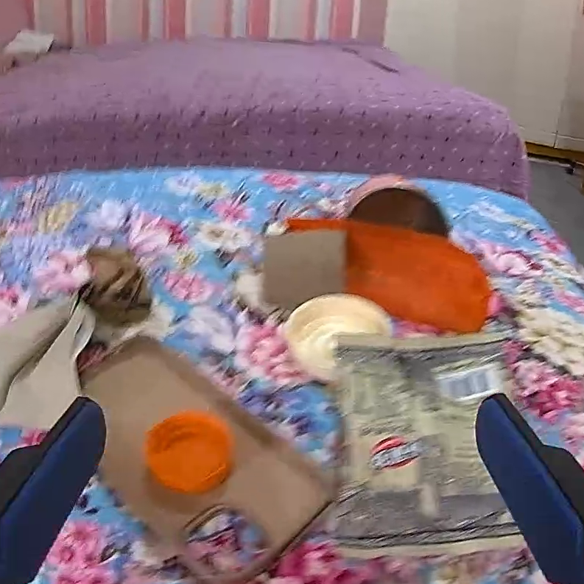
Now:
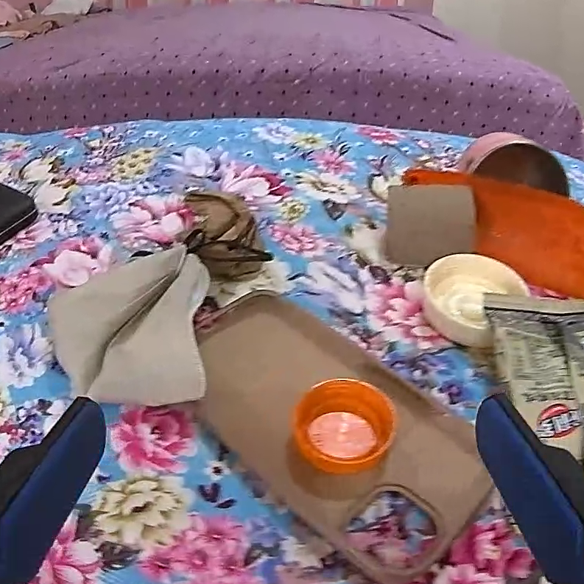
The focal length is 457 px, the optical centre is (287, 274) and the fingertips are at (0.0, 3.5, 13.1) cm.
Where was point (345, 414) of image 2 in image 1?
[190, 442]
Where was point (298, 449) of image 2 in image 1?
[151, 470]
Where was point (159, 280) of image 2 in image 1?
[54, 326]
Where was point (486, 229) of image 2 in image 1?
[363, 270]
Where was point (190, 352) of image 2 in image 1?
[73, 387]
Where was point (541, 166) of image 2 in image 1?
[423, 208]
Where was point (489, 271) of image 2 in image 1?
[356, 311]
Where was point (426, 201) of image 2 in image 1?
[297, 248]
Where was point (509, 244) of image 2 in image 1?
[386, 283]
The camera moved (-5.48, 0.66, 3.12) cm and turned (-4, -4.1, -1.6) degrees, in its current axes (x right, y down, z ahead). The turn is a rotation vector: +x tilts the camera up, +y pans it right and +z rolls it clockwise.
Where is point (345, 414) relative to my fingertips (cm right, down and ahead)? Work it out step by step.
In image 1: (190, 442)
Lens distortion: significant, but it mostly cancels in the depth
Corrected for the turn = (190, 442) rotated by (4, 4.1, 1.6) degrees = (221, 403)
Parallax in x = 221 - 345 = -124 px
Pixels from centre = 221 - 287 = -66 px
Depth = (focal length × move right - pixels from centre × move ahead) / parallax = (457 × (-5.48) - (-66) × 3.12) / (-124) = (-2504.36 - (-205.92)) / (-124) = -2298.44 / (-124) = 18.5 cm
Right of the camera ≈ 2.4 cm
Down from the camera ≈ 5.9 cm
From the fingertips = (right, down, depth) - fingertips = (2.4, 5.9, 18.5) - (0.0, 3.5, 13.1) = (2.4, 2.4, 5.4) cm
Would the fingertips close on that exact spot? no
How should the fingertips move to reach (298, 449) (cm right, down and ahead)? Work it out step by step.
In image 1: (151, 470)
Lens distortion: too large to triangulate
Depth ≈ 16.8 cm
Right of the camera ≈ 0.4 cm
Down from the camera ≈ 6.8 cm
From the fingertips = (right, down, depth) - fingertips = (0.4, 6.8, 16.8) - (0.0, 3.5, 13.1) = (0.4, 3.3, 3.7) cm
Would the fingertips close on that exact spot? no
